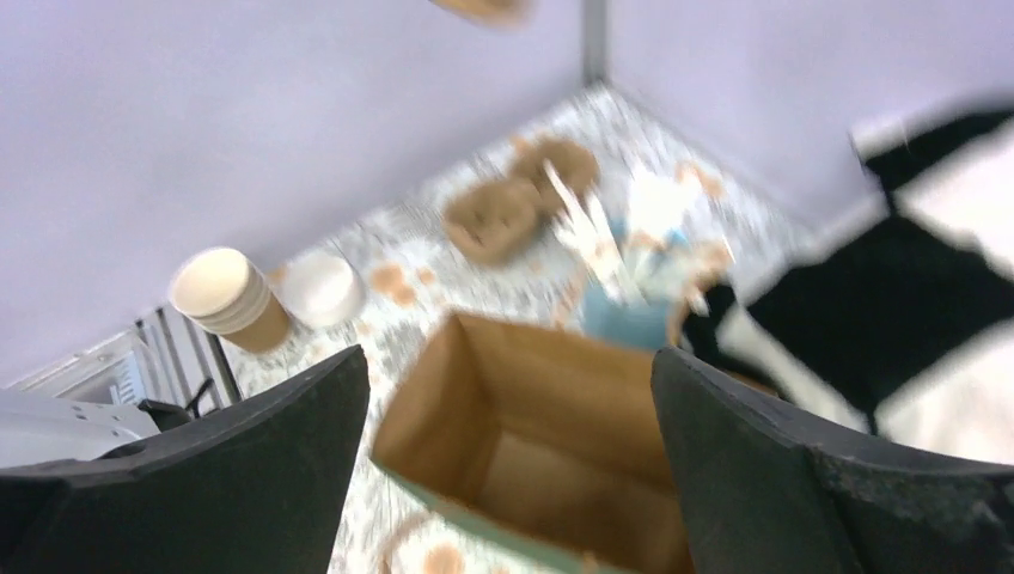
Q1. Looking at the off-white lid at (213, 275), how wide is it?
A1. 8.7 centimetres

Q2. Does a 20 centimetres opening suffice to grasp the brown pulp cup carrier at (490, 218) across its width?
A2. yes

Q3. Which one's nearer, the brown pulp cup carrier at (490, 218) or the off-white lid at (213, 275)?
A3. the off-white lid

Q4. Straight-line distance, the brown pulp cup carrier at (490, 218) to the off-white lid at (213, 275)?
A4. 33.5 centimetres

